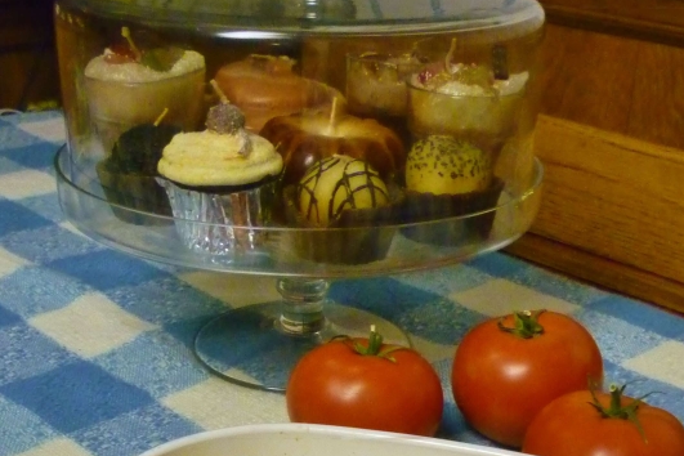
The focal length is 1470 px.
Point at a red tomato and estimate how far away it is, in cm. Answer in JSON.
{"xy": [615, 437], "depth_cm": 67.4}
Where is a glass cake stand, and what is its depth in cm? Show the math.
Location: (326, 59)
Edge pixels: (67, 117), (531, 129)
Apparent span = √((531 − 67)² + (129 − 117)²) = 464 px
Actual span ≈ 25.3 cm
Distance = focal length × actual span / apparent span = 1470 × 25.3 / 464 = 80.2 cm
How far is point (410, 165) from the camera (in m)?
0.785
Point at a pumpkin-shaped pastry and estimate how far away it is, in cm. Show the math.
Location: (334, 141)
Edge pixels: (260, 134), (403, 147)
Apparent span = √((403 − 260)² + (147 − 134)²) = 144 px
Actual span ≈ 7.6 cm
Distance = focal length × actual span / apparent span = 1470 × 7.6 / 144 = 77.6 cm
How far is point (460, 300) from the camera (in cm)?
93.1
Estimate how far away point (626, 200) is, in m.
0.983
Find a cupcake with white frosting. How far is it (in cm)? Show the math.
Location: (222, 183)
Edge pixels: (218, 104), (224, 254)
Apparent span = √((224 − 218)² + (254 − 104)²) = 150 px
Actual span ≈ 7.7 cm
Distance = focal length × actual span / apparent span = 1470 × 7.7 / 150 = 75.5 cm
